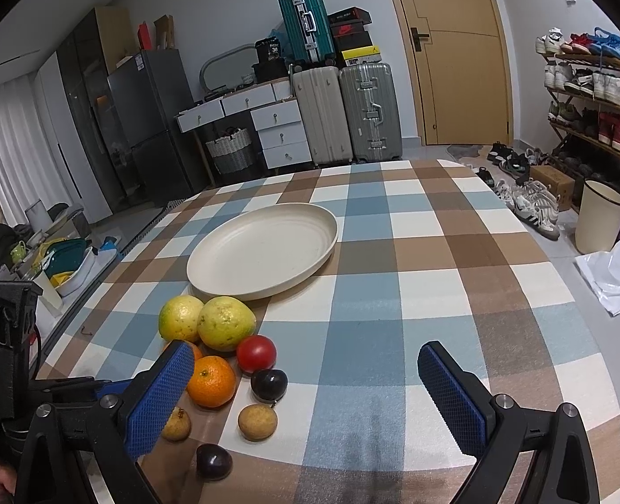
### Compare the depth of pixel (287, 156) and pixel (448, 294). Which is farther?
A: pixel (448, 294) B: pixel (287, 156)
B

### Pixel (448, 294) is how far from pixel (519, 350)?
A: 5.1 centimetres B: 9.1 centimetres
B

### Need to know if pixel (124, 250) is further from the camera than pixel (127, 267).
A: No B: Yes
B

### Between pixel (215, 98) and pixel (120, 351), which is at greater depth?
A: pixel (120, 351) B: pixel (215, 98)
B

### what's the real distance pixel (120, 351) to pixel (127, 267)
A: 14.2 centimetres B: 23.6 centimetres C: 39.1 centimetres D: 64.9 centimetres
B

### What's the spatial distance between pixel (287, 156) and pixel (215, 98)?
A: 164.7 centimetres B: 34.5 centimetres C: 75.4 centimetres D: 15.8 centimetres
C

### how far away is pixel (519, 350) from the camera in this shot
A: 32.6 centimetres B: 16.3 centimetres
B

